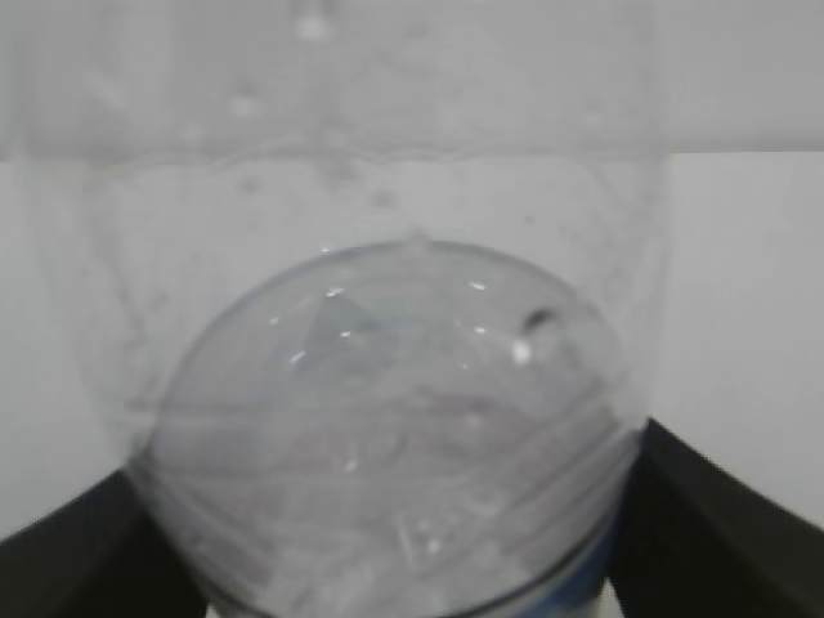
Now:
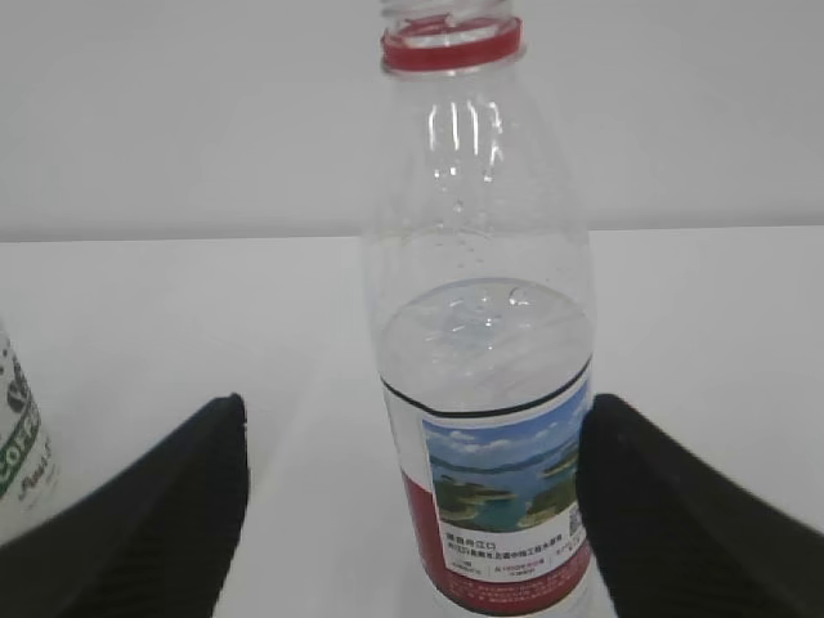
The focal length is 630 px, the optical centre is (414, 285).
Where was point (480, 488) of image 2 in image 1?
out of view
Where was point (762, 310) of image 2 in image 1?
[761, 256]
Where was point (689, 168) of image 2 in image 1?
[668, 70]
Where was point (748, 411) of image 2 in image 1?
[756, 399]
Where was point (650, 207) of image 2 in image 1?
[616, 122]
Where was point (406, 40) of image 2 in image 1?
out of view
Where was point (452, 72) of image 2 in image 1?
out of view
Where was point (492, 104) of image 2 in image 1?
out of view
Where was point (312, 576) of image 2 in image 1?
out of view
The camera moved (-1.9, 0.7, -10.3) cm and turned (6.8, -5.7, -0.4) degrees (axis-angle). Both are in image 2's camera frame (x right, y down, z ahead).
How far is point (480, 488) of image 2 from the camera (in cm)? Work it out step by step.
Match in image 1: out of view, so can't triangulate
Estimated depth ≈ 17.7 cm
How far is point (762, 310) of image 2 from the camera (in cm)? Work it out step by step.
Match in image 1: (761, 256)
Lens distortion: small
Without the rotation = (761, 256) rotated by (-6.8, 5.7, 0.4) degrees = (848, 334)
Disparity in x = 848 − 762 = 86 px
Pixels from centre = 848 − 414 = 434 px
Depth = (focal length × move right − pixels from centre × move ahead) ÷ disparity = (630 × (-1.9) − 434 × (-10.3)) ÷ 86 = (-1197 − (-4470.2)) ÷ 86 = 3273.2 ÷ 86 = 38.1 cm
